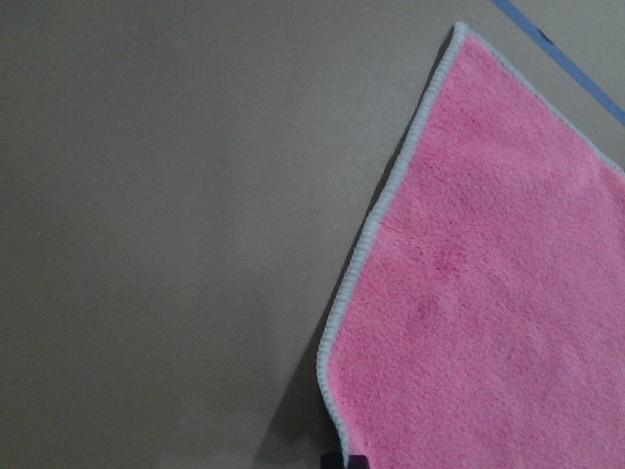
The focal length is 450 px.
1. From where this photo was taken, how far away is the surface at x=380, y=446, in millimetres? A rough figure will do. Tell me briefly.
The depth of the surface at x=380, y=446 is 184 millimeters.
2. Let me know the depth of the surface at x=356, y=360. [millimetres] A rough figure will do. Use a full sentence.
From the viewpoint of this photo, the surface at x=356, y=360 is 186 millimeters away.
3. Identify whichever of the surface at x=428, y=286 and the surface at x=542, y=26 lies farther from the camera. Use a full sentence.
Between the surface at x=542, y=26 and the surface at x=428, y=286, the one that lies farther from the camera is the surface at x=542, y=26.
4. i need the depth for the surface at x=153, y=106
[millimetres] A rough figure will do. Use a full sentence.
The image puts the surface at x=153, y=106 at a depth of 168 millimeters.
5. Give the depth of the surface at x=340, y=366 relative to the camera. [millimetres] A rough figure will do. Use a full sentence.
The surface at x=340, y=366 has a depth from the camera of 183 millimeters.
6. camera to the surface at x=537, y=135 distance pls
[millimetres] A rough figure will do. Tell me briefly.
The surface at x=537, y=135 is at a depth of 257 millimeters.
